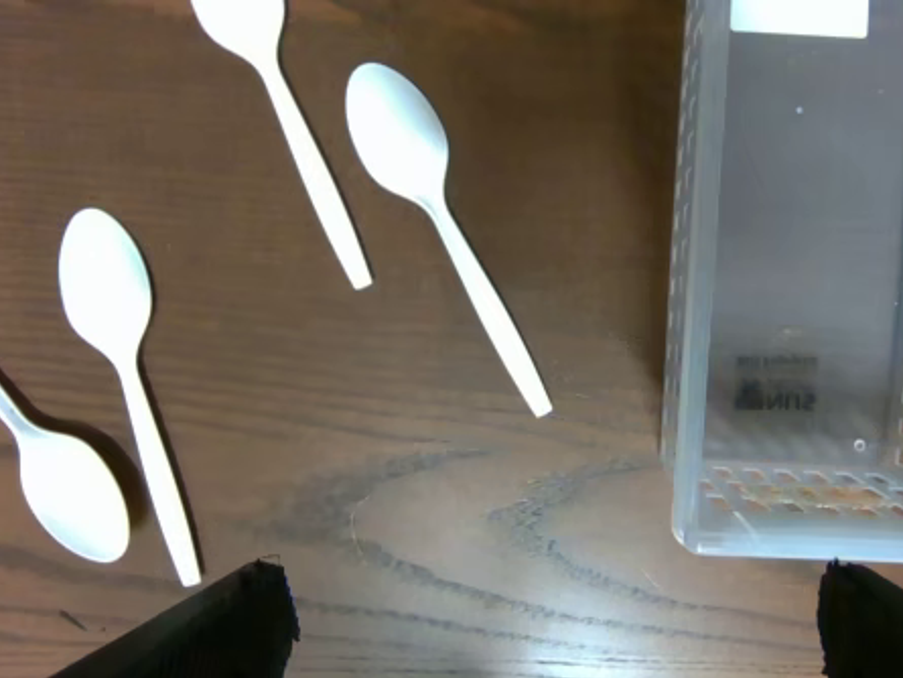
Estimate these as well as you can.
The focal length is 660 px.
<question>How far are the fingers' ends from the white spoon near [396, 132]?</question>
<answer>It's 0.237 m.</answer>
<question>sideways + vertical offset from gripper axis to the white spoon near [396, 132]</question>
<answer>Move the gripper 0.065 m left and 0.038 m up.</answer>
